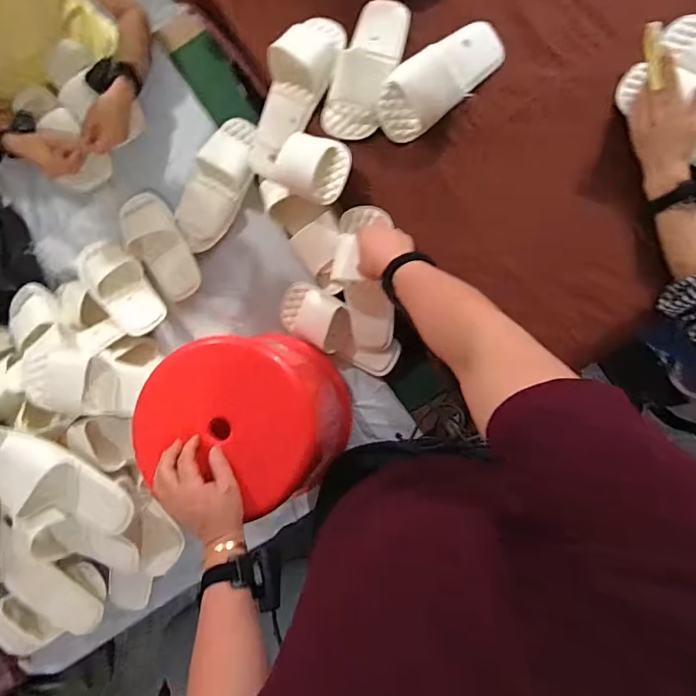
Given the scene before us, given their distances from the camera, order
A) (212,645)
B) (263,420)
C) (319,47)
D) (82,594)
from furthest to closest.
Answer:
(82,594)
(319,47)
(263,420)
(212,645)

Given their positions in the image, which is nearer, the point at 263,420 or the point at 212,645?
the point at 212,645

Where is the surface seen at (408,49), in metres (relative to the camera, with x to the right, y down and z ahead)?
(0.101, -0.500, 0.739)

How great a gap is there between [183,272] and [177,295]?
4.5 centimetres

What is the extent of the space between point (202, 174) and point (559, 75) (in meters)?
0.644

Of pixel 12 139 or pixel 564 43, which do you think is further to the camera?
pixel 12 139

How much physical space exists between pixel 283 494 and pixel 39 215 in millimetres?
736

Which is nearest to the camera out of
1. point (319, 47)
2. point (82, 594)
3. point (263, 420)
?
point (263, 420)

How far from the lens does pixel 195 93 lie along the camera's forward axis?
873 mm

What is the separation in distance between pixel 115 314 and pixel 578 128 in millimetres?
854

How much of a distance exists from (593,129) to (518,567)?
710 millimetres

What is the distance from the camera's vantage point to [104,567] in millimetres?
790

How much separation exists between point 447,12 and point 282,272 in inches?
21.13

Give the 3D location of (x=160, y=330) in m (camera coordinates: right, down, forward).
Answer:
(-0.350, -0.033, 0.824)

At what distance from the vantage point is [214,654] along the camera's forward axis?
0.446 m

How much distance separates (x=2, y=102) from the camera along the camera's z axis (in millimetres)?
902

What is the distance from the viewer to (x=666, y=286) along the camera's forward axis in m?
0.668

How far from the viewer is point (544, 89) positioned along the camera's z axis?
2.451 feet

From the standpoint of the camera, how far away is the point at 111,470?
736mm

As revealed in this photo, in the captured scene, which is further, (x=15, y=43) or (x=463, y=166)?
(x=15, y=43)

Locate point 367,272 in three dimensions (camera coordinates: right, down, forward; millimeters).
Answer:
(27, -108, 631)

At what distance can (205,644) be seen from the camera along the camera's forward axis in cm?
45.3

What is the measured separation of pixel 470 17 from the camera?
0.761 m
